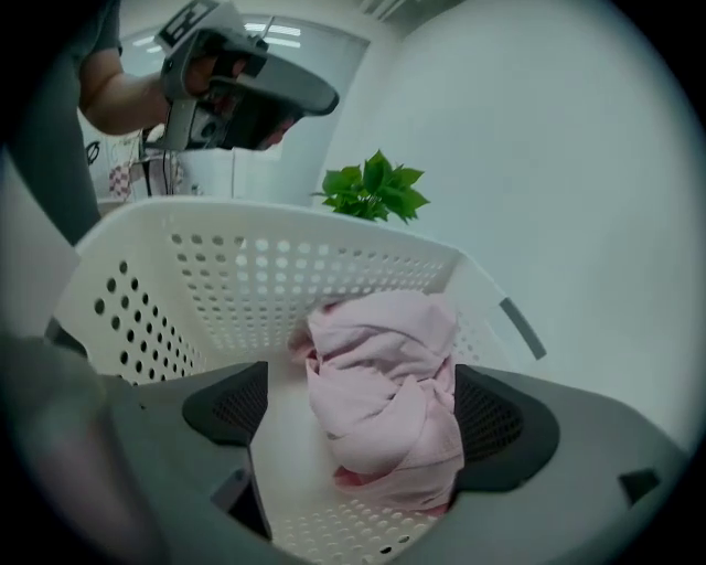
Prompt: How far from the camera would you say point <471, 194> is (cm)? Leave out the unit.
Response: 44.3

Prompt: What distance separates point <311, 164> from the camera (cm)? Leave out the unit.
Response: 174.2

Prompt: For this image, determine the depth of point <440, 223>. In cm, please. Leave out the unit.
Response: 55.9

